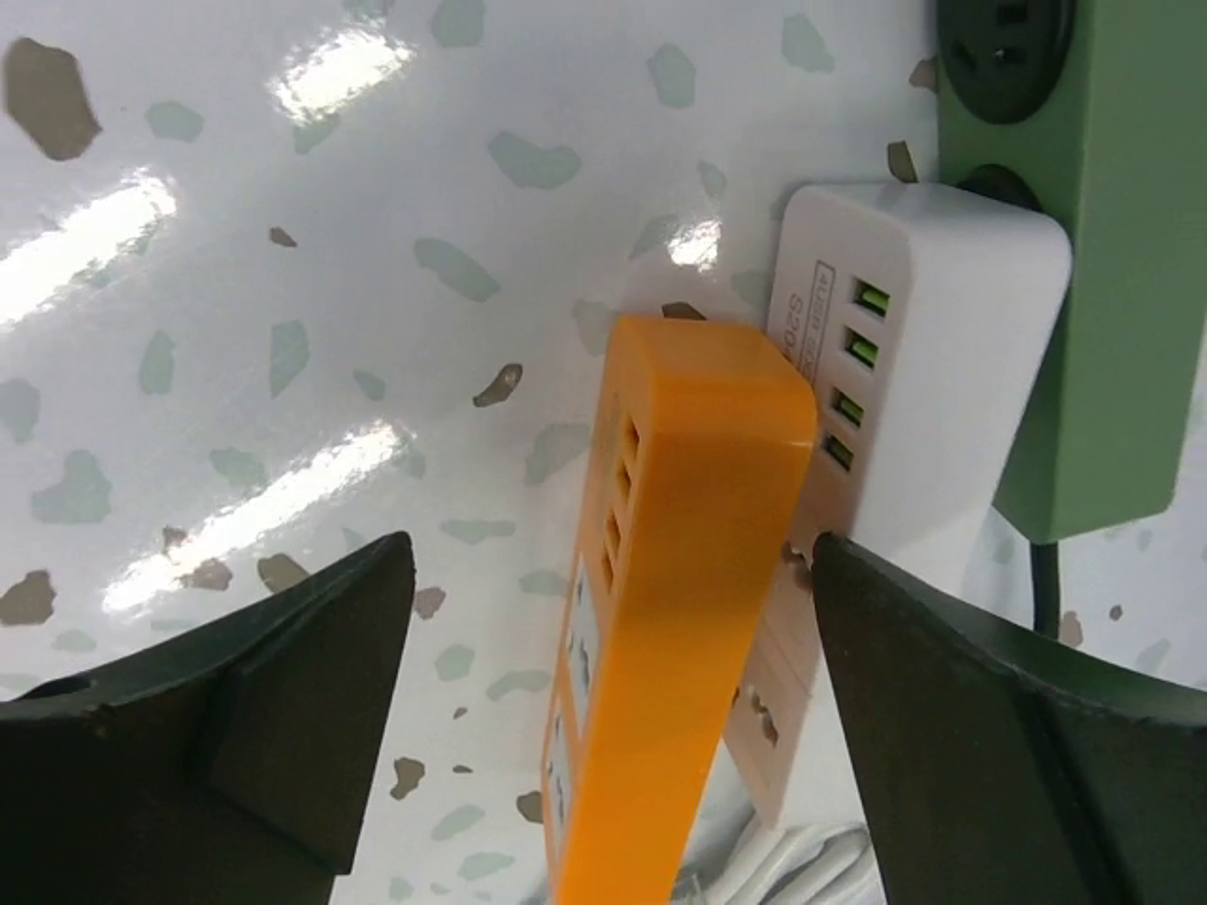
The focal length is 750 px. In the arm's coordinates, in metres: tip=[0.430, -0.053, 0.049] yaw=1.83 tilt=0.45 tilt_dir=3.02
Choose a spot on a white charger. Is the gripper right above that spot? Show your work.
White charger: at (925, 359)
Spot straight below the gripper: (611, 553)
Gap right in the picture ≈ 0.053 m
Gap up in the picture ≈ 0.042 m
Picture right, in the arm's axes = (cos(yaw), sin(yaw)) = (cos(1.83), sin(1.83)) = (-0.256, 0.967)
Picture up, in the arm's axes = (-sin(yaw), cos(yaw)) = (-0.967, -0.256)
Move = gap right * picture right + gap up * picture up = 0.053 * (-0.256, 0.967) + 0.042 * (-0.967, -0.256) = (-0.054, 0.040) m
New position = tip + move = (0.430, -0.053) + (-0.054, 0.040) = (0.376, -0.013) m
Distance to move = sqrt((-0.054)^2 + 0.040^2) = 0.067 m
Lined up (within 0.02 m)? 0.067 >= 0.02, so no
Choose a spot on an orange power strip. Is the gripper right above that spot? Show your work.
Orange power strip: at (679, 604)
Spot straight below the gripper: (611, 553)
Gap right in the picture ≈ 0.012 m
Gap up in the picture ≈ -0.007 m
Picture right, in the arm's axes = (cos(yaw), sin(yaw)) = (cos(1.83), sin(1.83)) = (-0.256, 0.967)
Picture up, in the arm's axes = (-sin(yaw), cos(yaw)) = (-0.967, -0.256)
Move = gap right * picture right + gap up * picture up = 0.012 * (-0.256, 0.967) + (-0.007) * (-0.967, -0.256) = (0.004, 0.013) m
New position = tip + move = (0.430, -0.053) + (0.004, 0.013) = (0.434, -0.040) m
Distance to move = sqrt(0.004^2 + 0.013^2) = 0.014 m
Lined up (within 0.02 m)? 0.014 < 0.02, so yes
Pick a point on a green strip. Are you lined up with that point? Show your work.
Green strip: at (1106, 264)
Spot straight below the gripper: (611, 553)
Gap right in the picture ≈ 0.089 m
Gap up in the picture ≈ 0.055 m
Picture right, in the arm's axes = (cos(yaw), sin(yaw)) = (cos(1.83), sin(1.83)) = (-0.256, 0.967)
Picture up, in the arm's axes = (-sin(yaw), cos(yaw)) = (-0.967, -0.256)
Move = gap right * picture right + gap up * picture up = 0.089 * (-0.256, 0.967) + 0.055 * (-0.967, -0.256) = (-0.076, 0.072) m
New position = tip + move = (0.430, -0.053) + (-0.076, 0.072) = (0.354, 0.019) m
Distance to move = sqrt((-0.076)^2 + 0.072^2) = 0.105 m
Lined up (within 0.02 m)? 0.105 >= 0.02, so no
